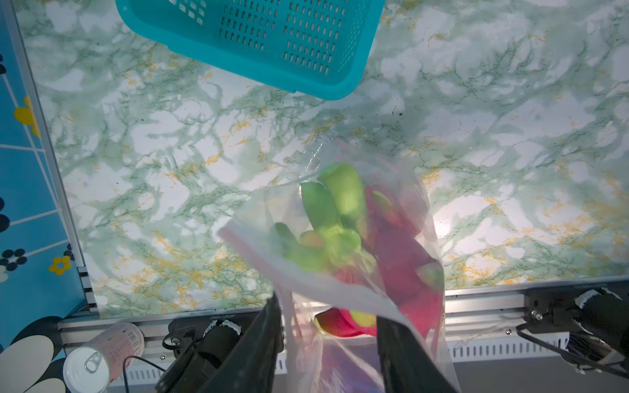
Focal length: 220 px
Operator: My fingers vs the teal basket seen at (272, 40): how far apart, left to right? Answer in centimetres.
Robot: 7.4 centimeters to the left
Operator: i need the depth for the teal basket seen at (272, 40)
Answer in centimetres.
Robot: 31.3 centimeters
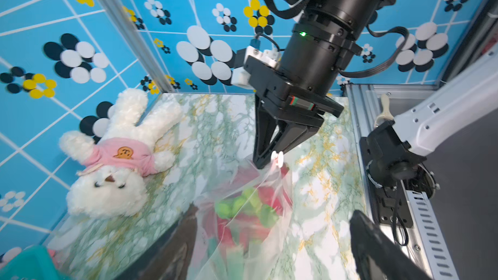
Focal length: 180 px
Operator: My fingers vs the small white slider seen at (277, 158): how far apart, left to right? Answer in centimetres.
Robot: 0.8 centimeters to the right
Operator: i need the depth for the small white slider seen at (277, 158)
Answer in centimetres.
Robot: 19.5 centimeters
